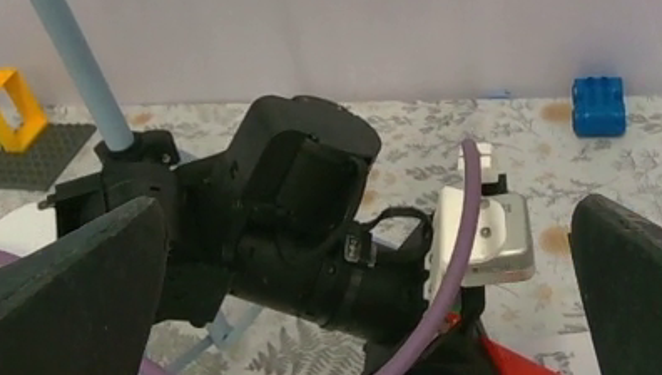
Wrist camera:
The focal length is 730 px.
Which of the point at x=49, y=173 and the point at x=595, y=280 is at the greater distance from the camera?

the point at x=49, y=173

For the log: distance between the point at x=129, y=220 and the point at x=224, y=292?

255 millimeters

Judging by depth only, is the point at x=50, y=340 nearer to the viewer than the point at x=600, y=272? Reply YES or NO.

YES

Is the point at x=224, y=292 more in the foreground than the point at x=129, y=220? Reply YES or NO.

NO

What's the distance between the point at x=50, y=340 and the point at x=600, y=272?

91 millimeters

